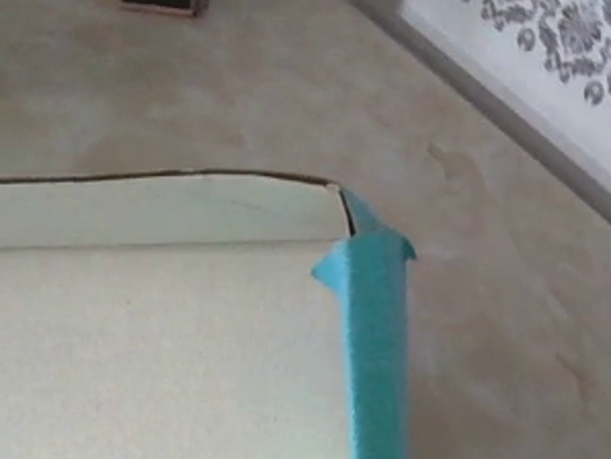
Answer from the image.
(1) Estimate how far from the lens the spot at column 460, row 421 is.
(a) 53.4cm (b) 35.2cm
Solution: (b) 35.2cm
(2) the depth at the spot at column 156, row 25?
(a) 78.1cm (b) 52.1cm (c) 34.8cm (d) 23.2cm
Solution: (b) 52.1cm
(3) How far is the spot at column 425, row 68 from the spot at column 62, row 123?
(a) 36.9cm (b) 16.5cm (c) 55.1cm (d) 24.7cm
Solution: (d) 24.7cm
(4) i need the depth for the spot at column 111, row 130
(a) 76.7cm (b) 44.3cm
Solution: (b) 44.3cm
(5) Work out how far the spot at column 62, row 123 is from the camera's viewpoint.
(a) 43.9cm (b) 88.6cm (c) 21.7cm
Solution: (a) 43.9cm
